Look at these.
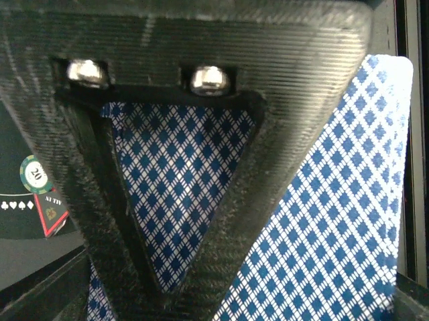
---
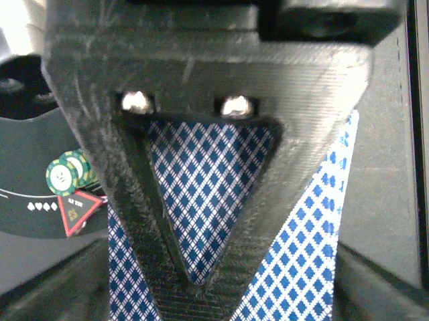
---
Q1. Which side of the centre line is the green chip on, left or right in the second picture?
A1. Left.

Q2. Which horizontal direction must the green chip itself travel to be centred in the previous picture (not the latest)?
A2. Right.

